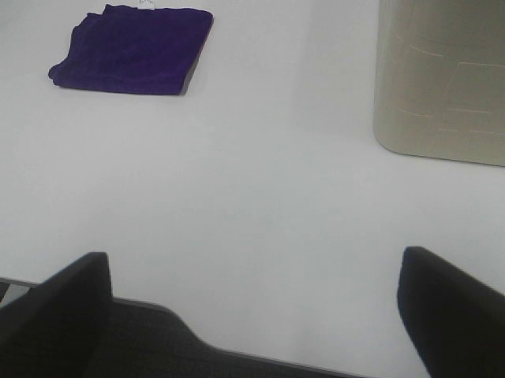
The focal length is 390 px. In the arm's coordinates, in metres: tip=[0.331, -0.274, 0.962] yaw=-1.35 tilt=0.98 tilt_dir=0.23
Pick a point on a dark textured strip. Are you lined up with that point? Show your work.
Dark textured strip: pixel (143, 346)
Going straight down, the gripper lands: below the image
Offset right in the image: about -0.088 m
Offset up in the image: about 0.030 m
Image right, in the arm's axes = (cos(yaw), sin(yaw)) = (cos(-1.35), sin(-1.35)) = (0.219, -0.976)
Image up, in the arm's axes = (-sin(yaw), cos(yaw)) = (0.976, 0.219)
Move = offset right * image right + offset up * image up = -0.088 * (0.219, -0.976) + 0.030 * (0.976, 0.219) = (0.010, 0.092) m
Target = tip + move = (0.331, -0.274) + (0.010, 0.092) = (0.341, -0.182) m
Length of the move = sqrt(0.010^2 + 0.092^2) = 0.093 m
Lined up (within 0.02 m)? 0.093 >= 0.02, so no
